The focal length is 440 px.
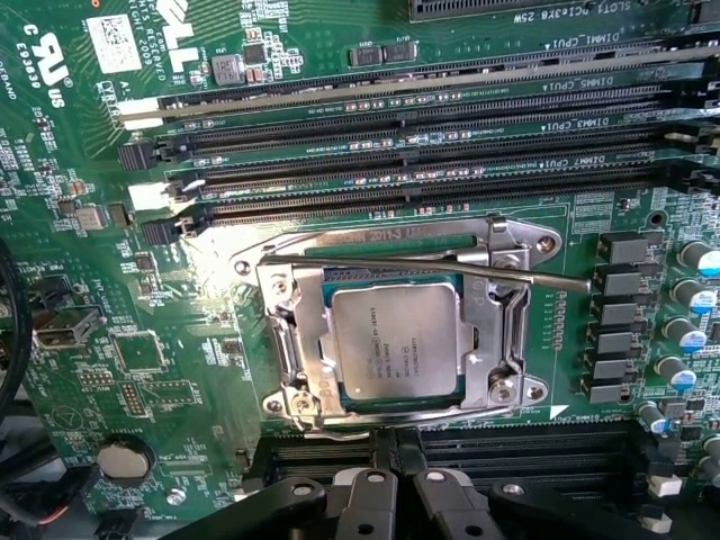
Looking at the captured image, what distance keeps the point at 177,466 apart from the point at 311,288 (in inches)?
4.20

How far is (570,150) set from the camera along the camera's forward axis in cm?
12.2

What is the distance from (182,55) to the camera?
4.66 inches

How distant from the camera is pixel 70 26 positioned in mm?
117

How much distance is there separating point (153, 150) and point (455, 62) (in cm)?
8.2

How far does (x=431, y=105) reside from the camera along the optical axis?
119mm

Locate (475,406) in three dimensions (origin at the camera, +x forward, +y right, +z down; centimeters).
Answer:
(15.5, 4.1, 4.6)

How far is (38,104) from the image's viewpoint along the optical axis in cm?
12.6

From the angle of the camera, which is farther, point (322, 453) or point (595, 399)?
point (322, 453)

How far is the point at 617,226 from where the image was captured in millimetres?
133

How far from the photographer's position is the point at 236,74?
11.9 centimetres

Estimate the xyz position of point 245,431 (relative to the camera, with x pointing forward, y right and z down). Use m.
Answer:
(0.174, -0.045, 0.061)

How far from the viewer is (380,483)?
0.103m

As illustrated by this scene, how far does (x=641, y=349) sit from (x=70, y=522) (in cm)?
24.9

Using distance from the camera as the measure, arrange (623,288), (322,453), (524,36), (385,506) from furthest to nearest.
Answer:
(322,453) > (623,288) > (524,36) > (385,506)

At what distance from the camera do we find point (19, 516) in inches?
6.15

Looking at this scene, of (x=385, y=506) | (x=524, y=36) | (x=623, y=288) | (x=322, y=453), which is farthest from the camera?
(x=322, y=453)

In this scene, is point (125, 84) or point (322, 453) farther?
point (322, 453)

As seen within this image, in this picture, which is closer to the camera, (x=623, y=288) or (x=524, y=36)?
(x=524, y=36)

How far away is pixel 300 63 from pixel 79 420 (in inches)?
6.33

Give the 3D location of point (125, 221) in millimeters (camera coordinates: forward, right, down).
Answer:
(139, -74, -17)

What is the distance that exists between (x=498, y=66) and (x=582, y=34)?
0.071ft

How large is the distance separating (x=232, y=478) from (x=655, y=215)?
7.23 inches
